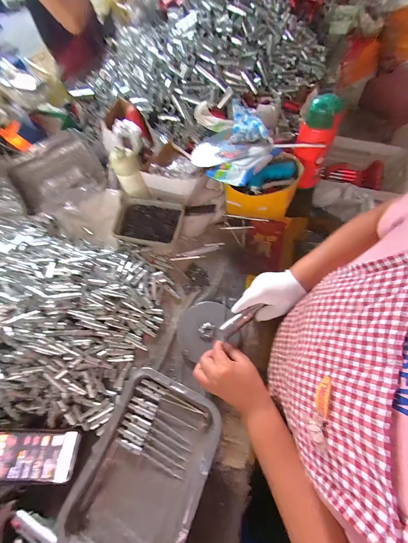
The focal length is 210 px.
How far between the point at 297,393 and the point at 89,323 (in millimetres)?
397

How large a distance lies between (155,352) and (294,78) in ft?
3.260

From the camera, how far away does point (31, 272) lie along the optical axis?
450 millimetres

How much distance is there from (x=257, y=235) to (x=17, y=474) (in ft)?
2.107

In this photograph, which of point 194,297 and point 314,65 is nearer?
point 194,297

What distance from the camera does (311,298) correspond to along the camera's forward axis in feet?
1.013

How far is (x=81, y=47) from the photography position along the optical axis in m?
0.970

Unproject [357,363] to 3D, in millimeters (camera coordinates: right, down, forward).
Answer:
(159, 95, 214)

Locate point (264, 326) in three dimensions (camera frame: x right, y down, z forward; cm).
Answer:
(12.4, 11.4, 42.7)

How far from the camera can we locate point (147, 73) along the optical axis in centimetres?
65.3

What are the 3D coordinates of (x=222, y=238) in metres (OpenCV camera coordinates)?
(0.049, -0.086, 0.539)

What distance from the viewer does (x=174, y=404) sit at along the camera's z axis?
382 mm

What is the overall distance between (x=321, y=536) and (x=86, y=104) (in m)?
1.138

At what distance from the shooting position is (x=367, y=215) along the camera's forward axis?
0.382 m

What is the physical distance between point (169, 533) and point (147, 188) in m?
0.688

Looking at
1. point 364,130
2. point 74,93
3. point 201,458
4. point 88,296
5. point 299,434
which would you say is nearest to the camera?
point 299,434

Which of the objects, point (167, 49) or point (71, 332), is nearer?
point (71, 332)

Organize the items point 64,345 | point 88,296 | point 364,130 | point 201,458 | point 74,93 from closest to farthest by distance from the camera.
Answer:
point 201,458 → point 64,345 → point 88,296 → point 74,93 → point 364,130

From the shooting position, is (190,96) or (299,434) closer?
(299,434)

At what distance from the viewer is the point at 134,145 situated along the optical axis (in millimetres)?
531

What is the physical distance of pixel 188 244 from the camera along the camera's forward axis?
54.1 centimetres

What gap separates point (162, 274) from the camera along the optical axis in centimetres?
48.7
